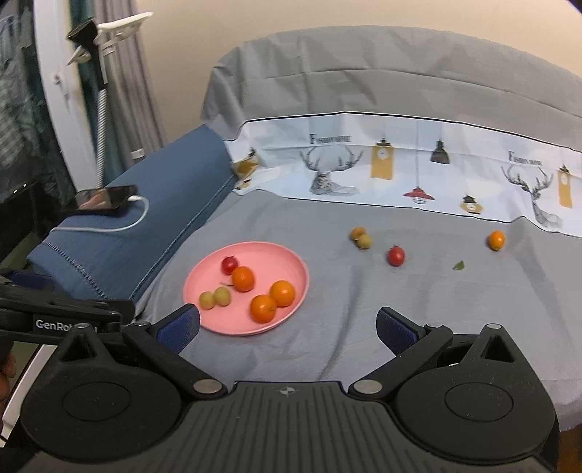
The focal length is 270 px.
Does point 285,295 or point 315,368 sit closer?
point 315,368

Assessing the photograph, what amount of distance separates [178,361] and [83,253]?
0.38 m

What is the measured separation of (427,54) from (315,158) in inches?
18.05

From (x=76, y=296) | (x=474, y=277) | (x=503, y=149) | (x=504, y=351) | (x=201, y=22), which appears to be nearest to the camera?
(x=504, y=351)

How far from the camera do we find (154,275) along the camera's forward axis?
45.1 centimetres

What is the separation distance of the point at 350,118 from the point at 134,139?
2.483 ft

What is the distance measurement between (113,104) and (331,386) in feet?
3.35

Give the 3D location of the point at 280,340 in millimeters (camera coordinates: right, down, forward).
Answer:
(-11, 131, 358)

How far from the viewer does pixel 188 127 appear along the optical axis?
104.5 cm

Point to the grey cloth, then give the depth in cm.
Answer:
(363,327), 35.4 cm

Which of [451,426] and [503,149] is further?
[503,149]

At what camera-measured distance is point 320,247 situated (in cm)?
51.7

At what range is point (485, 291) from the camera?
367 millimetres

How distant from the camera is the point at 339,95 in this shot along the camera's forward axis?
2.142 feet

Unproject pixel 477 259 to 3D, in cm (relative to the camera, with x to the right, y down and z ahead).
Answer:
(36.0, 3.1, 42.7)

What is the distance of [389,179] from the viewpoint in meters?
0.67

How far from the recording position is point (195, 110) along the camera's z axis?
987mm

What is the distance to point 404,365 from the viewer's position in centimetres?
6.5
